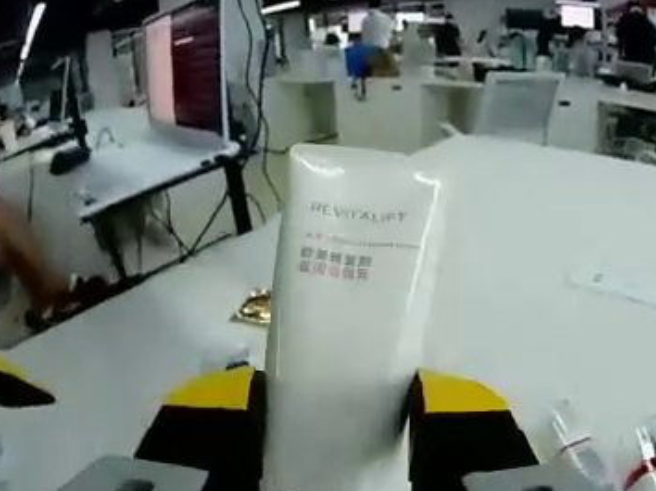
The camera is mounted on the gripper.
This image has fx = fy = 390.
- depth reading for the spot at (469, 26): 200.7 in
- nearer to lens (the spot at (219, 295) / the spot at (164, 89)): the spot at (219, 295)
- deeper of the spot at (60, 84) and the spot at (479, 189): the spot at (60, 84)
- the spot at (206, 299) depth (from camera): 18.2 in
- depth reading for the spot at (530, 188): 26.1 in
